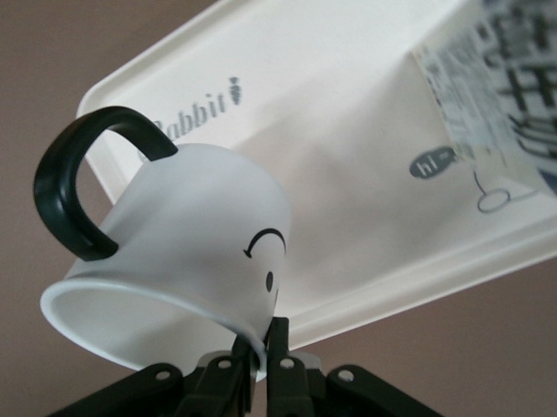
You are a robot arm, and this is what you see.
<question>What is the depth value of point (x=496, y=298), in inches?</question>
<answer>8.9 inches</answer>
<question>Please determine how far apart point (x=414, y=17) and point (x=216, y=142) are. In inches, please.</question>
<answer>5.5 inches</answer>
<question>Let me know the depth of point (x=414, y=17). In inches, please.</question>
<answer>7.8 inches</answer>
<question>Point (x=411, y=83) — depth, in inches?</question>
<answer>8.1 inches</answer>
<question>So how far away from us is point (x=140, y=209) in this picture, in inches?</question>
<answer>5.3 inches</answer>
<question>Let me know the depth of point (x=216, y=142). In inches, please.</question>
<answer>9.3 inches</answer>
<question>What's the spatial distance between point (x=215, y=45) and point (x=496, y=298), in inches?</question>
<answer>9.6 inches</answer>
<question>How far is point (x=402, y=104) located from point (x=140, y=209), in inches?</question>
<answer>6.3 inches</answer>
